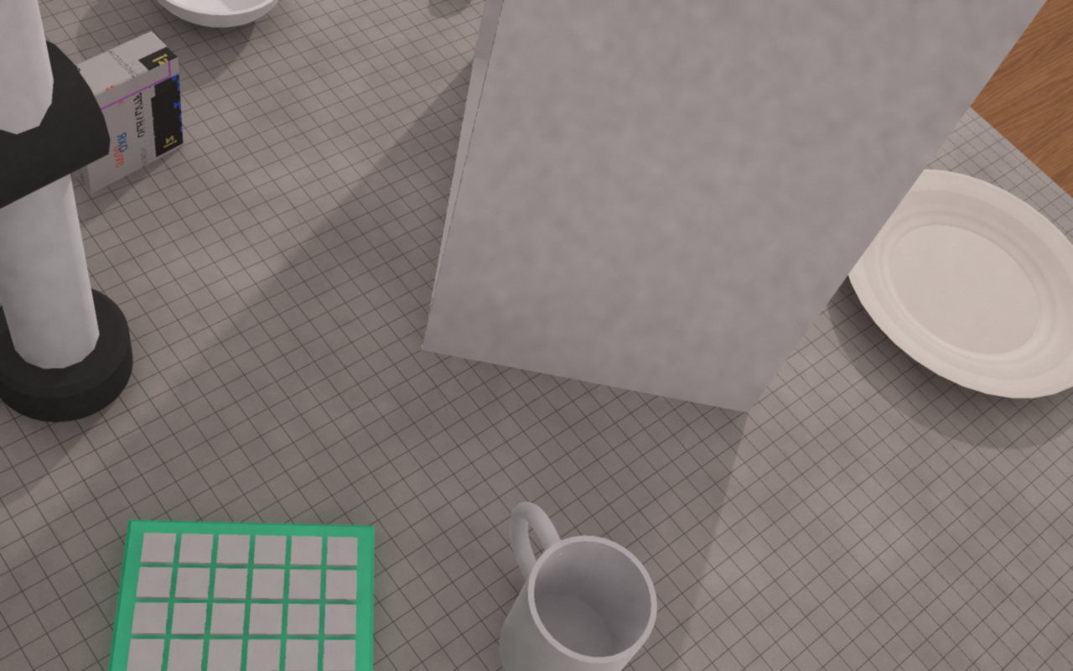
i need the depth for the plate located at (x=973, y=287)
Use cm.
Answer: 85.2 cm
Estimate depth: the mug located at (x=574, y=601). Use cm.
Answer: 65.1 cm
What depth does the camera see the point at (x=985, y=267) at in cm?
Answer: 86.6 cm
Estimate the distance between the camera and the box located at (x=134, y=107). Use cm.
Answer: 71.2 cm
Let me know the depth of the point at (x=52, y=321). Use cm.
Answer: 59.3 cm
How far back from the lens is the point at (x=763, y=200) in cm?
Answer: 58.7 cm
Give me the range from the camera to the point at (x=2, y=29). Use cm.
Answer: 44.1 cm
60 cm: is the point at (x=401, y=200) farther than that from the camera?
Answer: Yes
